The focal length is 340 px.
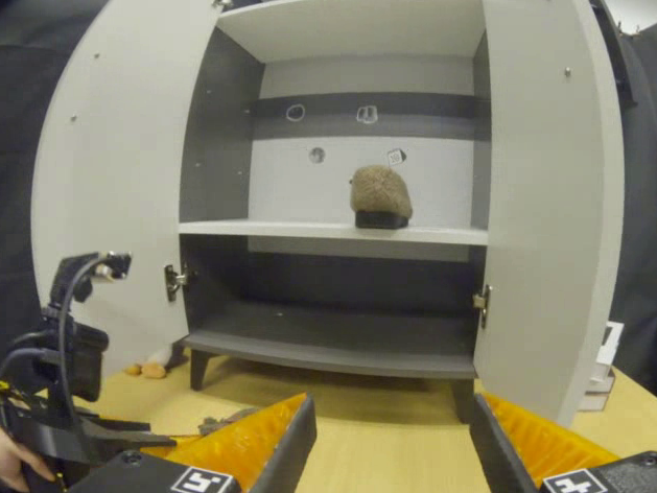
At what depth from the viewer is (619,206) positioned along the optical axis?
12.6cm

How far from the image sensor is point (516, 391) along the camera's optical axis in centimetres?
22.6

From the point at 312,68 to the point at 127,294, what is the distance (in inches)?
25.65

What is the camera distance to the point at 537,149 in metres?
0.221

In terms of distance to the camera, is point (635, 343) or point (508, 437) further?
point (635, 343)

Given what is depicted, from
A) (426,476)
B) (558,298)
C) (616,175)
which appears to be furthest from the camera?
(426,476)

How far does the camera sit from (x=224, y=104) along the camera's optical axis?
591 millimetres

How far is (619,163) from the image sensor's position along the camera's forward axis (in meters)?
0.123

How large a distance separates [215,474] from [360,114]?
0.723m

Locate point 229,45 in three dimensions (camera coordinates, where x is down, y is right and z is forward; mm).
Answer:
(-463, -227, 545)

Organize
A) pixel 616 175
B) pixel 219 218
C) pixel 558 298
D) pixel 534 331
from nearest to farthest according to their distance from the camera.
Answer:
pixel 616 175, pixel 558 298, pixel 534 331, pixel 219 218

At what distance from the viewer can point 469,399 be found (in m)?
0.389

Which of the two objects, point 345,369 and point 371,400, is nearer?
point 345,369

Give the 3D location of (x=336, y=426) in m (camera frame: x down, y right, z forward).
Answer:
(0.289, 0.001, 0.414)

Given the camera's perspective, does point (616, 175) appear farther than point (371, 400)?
No

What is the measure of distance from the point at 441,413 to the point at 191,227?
0.500 metres

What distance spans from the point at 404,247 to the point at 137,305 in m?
0.496

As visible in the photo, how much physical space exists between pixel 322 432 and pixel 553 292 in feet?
1.221

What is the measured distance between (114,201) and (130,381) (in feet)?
1.293

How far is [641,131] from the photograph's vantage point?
0.661 metres

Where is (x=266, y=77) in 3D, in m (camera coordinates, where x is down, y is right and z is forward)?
(-0.467, -0.171, 0.718)

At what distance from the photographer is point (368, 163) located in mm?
678

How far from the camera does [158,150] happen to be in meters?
0.430
